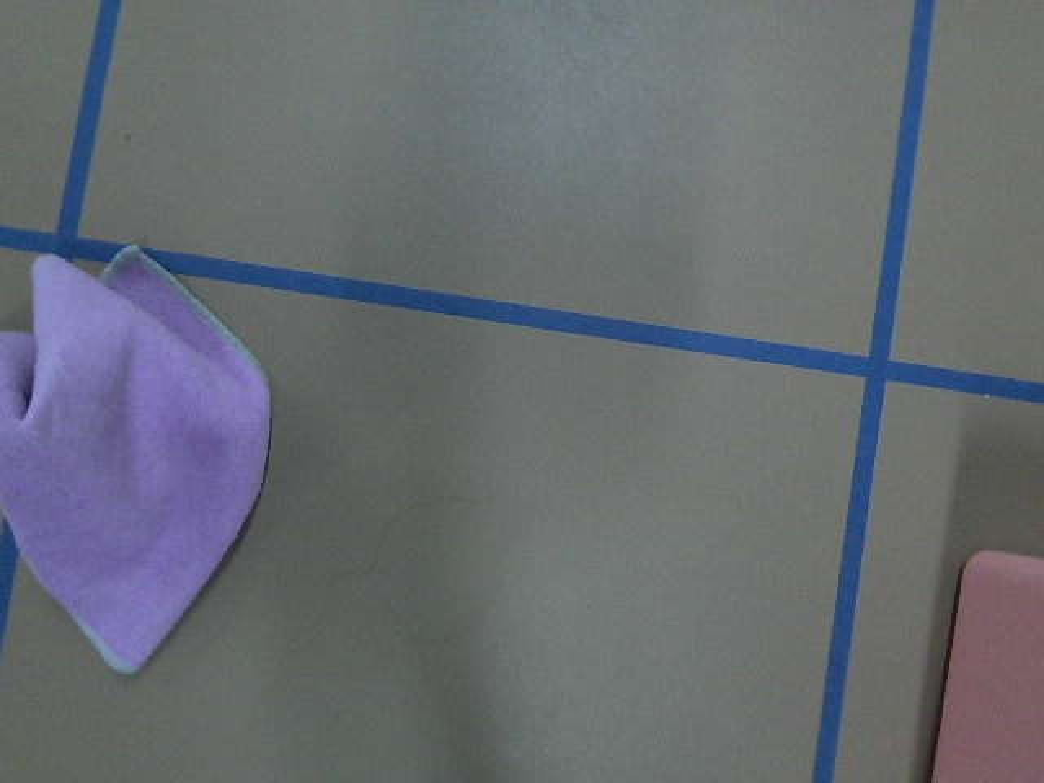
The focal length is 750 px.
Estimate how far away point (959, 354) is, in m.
0.373
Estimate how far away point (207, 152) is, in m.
0.365
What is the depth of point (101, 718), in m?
0.355
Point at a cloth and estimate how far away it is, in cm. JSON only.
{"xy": [136, 406], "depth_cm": 31.5}
